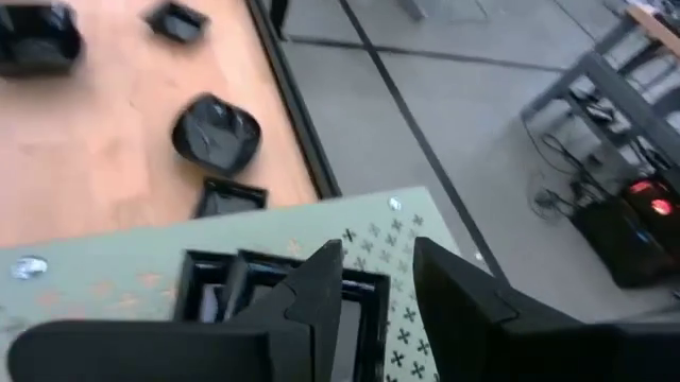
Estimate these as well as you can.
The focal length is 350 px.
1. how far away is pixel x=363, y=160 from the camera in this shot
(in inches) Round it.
Around 65in.
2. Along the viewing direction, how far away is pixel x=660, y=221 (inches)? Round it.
Estimated at 67in.
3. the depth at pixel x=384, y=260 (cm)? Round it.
Its depth is about 19cm.
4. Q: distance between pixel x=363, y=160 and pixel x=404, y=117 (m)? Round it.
Estimated: 0.48m.
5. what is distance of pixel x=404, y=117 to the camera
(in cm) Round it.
It's roughly 196cm from the lens.
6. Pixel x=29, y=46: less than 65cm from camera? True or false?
true
